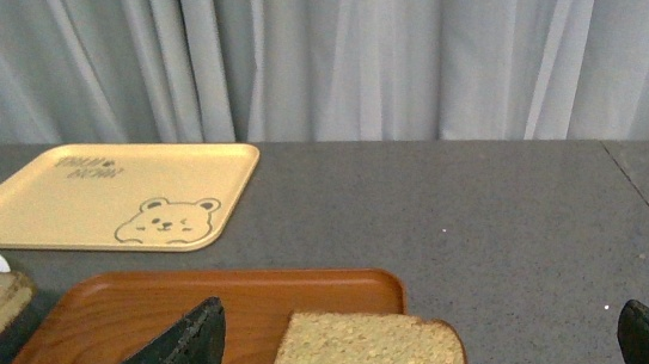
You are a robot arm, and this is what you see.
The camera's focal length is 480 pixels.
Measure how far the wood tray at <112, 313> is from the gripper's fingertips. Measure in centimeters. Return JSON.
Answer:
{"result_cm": 41.1}
